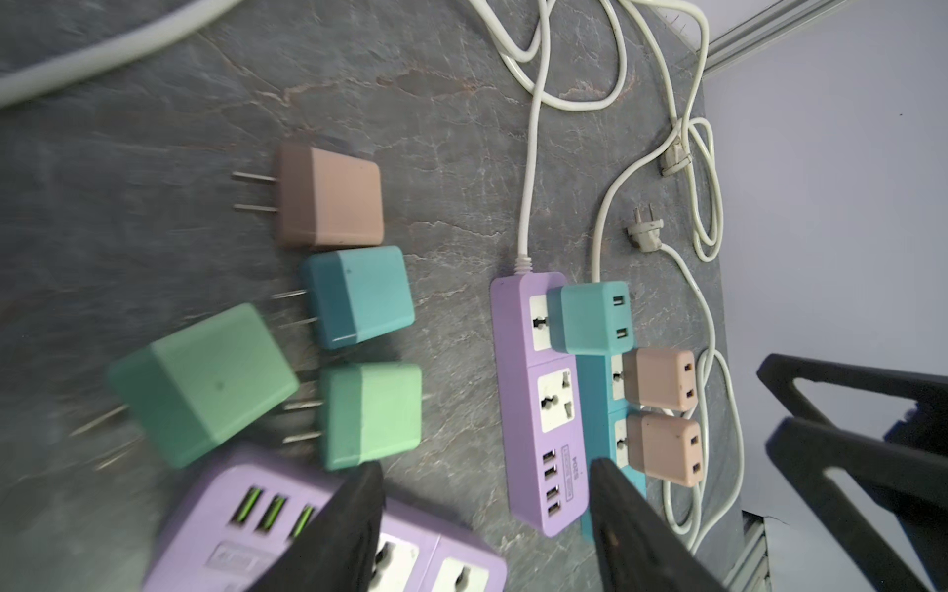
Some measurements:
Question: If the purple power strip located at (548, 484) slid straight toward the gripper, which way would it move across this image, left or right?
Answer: left

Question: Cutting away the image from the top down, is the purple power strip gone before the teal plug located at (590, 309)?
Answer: no

